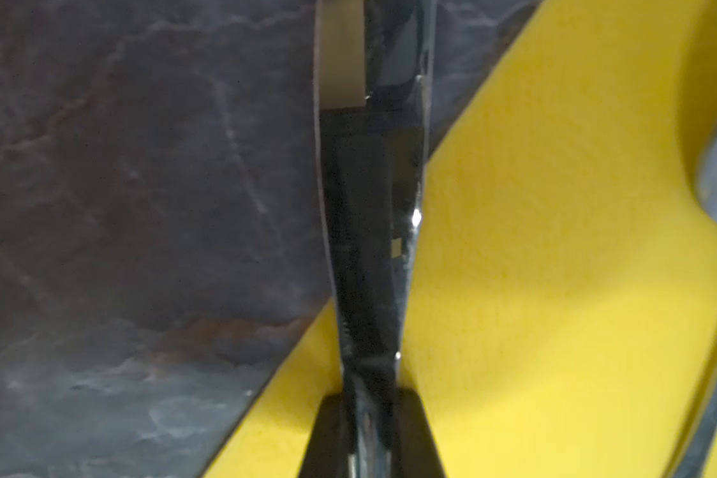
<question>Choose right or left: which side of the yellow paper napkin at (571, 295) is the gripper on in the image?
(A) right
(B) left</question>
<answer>(B) left</answer>
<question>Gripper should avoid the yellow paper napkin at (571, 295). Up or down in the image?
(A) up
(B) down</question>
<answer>(B) down</answer>
